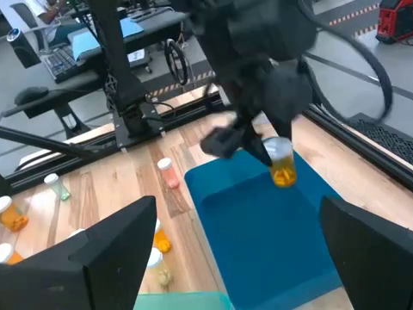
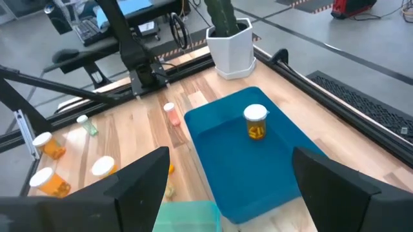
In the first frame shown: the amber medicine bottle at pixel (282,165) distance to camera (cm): 41
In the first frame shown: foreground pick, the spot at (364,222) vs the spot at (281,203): spot at (364,222)
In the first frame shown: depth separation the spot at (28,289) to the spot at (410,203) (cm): 37
